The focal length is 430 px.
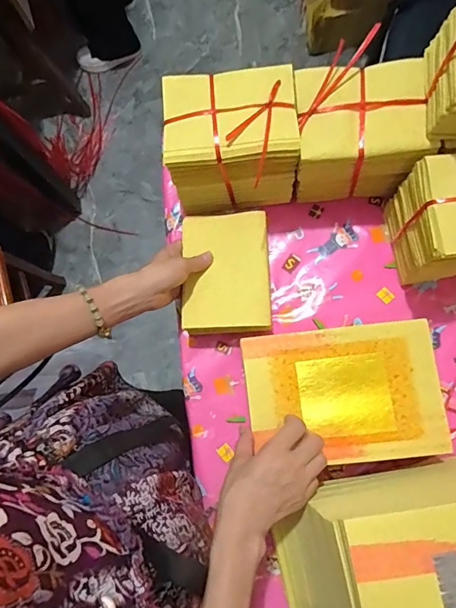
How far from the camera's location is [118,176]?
57.68 inches

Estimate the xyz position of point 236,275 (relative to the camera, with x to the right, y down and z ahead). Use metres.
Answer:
(0.011, -0.038, 0.574)

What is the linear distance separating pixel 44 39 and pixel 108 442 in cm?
150.2

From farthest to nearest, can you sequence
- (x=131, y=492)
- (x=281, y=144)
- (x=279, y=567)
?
(x=279, y=567) → (x=281, y=144) → (x=131, y=492)

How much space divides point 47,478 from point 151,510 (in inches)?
5.37

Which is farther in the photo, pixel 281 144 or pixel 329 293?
pixel 329 293

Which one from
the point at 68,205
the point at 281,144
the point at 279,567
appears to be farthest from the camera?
the point at 68,205

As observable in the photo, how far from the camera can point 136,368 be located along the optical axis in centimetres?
136.2

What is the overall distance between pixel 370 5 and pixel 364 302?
1050 millimetres

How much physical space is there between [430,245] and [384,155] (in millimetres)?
125

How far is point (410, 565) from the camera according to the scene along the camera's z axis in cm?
34.5

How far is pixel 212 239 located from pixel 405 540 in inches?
15.82

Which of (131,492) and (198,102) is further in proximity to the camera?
(198,102)

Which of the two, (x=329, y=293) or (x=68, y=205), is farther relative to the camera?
(x=68, y=205)

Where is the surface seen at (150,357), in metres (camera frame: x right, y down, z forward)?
(-0.252, 0.173, 1.377)

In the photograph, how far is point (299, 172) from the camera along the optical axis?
55.2 cm

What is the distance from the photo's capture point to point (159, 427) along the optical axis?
52.9 cm

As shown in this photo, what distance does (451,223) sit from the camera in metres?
0.471

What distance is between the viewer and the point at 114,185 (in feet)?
4.817

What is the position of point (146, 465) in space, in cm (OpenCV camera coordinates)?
(-8.5, 16.7, 43.9)

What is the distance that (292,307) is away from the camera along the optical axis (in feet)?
2.016

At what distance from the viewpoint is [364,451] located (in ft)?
1.628

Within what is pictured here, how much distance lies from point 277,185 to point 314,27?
110.7cm
